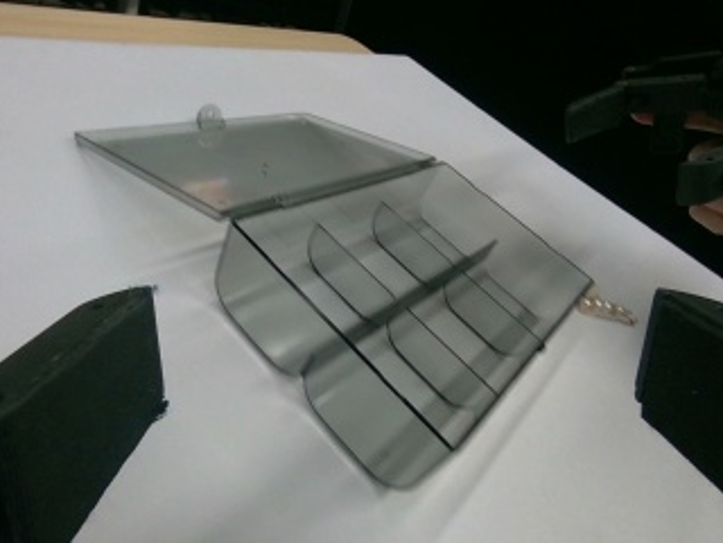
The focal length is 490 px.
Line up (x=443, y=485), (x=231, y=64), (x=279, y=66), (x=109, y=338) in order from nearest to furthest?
(x=109, y=338) < (x=443, y=485) < (x=231, y=64) < (x=279, y=66)

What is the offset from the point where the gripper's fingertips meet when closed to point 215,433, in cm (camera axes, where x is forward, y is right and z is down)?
(6.7, -6.2, 5.2)

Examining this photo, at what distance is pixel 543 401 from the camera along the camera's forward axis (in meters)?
0.268

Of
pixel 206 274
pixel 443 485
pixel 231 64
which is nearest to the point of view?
pixel 443 485

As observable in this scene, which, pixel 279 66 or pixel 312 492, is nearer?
pixel 312 492

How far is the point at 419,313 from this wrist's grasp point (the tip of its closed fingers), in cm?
16.1

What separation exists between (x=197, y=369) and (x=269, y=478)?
0.052 m

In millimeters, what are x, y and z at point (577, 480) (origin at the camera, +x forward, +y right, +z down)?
(237, 104, 101)

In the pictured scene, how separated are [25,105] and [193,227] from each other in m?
0.122

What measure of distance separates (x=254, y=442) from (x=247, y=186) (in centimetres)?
15.6

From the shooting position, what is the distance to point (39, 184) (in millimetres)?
231

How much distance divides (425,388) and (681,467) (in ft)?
0.534

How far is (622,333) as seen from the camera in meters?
0.356

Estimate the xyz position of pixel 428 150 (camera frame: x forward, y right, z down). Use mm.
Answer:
(453, 61, -111)

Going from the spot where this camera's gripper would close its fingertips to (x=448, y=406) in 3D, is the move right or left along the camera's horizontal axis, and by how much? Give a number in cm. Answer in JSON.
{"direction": "right", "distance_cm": 3.3}

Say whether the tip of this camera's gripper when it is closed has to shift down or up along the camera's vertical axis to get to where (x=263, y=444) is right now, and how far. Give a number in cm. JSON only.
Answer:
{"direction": "down", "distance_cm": 5.8}

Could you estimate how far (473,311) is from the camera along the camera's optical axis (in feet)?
0.972

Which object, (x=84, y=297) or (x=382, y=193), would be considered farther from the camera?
(x=382, y=193)

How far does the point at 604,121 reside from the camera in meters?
0.322

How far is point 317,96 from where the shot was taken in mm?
439

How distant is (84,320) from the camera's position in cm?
7.1

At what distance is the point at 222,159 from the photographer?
300 mm

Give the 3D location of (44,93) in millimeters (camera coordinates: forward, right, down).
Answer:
(281, -185, -103)

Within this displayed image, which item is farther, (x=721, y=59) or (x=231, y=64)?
(x=231, y=64)

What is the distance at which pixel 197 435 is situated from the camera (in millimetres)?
177

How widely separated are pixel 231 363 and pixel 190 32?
0.403 m

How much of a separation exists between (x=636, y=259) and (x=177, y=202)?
416 millimetres
